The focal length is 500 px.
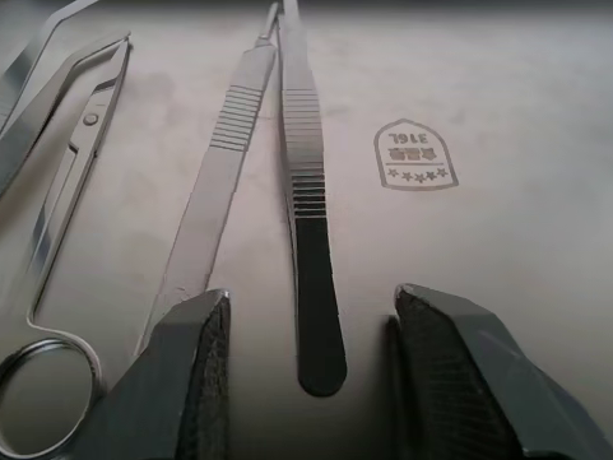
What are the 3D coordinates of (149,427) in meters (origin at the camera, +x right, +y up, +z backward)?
(-0.019, -0.024, -0.058)

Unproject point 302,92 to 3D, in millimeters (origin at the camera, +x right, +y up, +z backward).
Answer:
(-1, 40, -146)

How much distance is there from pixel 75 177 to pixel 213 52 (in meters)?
0.059

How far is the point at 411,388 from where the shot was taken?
3.78 inches

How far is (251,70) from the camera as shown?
5.91 inches

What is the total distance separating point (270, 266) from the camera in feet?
0.367

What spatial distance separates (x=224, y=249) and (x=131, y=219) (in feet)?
0.081

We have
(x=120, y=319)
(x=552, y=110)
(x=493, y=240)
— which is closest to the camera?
(x=120, y=319)

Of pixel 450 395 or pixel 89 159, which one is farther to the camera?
pixel 89 159

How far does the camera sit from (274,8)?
0.541 feet

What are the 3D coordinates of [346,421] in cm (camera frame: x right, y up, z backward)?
(0.8, -3.6, -9.5)

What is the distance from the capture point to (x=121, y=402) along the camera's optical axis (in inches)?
2.43

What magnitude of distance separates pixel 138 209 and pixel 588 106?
0.437ft

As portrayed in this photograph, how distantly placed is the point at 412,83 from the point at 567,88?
0.159 feet

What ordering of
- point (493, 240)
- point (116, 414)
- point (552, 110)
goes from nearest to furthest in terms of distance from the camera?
point (116, 414) < point (493, 240) < point (552, 110)

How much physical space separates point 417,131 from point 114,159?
0.269 feet

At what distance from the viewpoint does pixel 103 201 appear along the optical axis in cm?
12.0

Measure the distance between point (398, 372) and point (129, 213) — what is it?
0.236 feet

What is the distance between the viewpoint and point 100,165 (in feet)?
0.413

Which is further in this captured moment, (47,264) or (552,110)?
(552,110)

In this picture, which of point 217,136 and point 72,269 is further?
point 217,136

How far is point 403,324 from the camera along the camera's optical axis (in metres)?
0.102

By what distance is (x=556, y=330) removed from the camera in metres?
0.112
